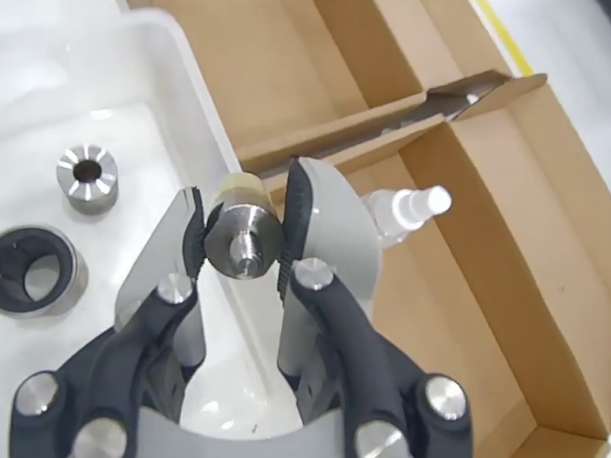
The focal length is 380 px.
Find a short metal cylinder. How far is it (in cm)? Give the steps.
Pixel: (87, 171)
Edges: (58, 181), (117, 178)
Span in pixels = sqrt((117 - 58)^2 + (181 - 178)^2) = 59 px
Actual span ≈ 3.7 cm
Depth = focal length * actual span / span in pixels = 380 * 3.7 / 59 = 23.8 cm
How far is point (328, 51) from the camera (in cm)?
40.5
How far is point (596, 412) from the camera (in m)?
0.299
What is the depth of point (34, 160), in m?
0.287
